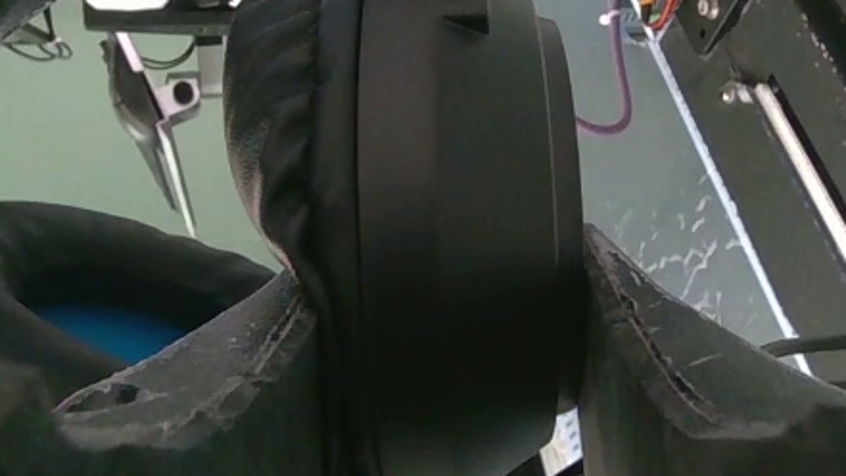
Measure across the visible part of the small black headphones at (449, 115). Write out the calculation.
True size ≈ 5.0 cm
Edge pixels: (229, 151), (570, 96)
Apparent size = √((570 − 229)² + (151 − 96)²) = 345 px
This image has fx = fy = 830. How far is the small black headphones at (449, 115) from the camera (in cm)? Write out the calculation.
Distance from the camera = focal length × true size / apparent size = 830 × 5.0 / 345 = 12.0 cm
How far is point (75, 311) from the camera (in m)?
0.159
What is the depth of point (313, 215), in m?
0.110
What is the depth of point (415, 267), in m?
0.108
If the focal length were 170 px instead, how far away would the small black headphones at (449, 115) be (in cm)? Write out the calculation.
Distance from the camera = focal length × true size / apparent size = 170 × 5.0 / 345 = 2.5 cm
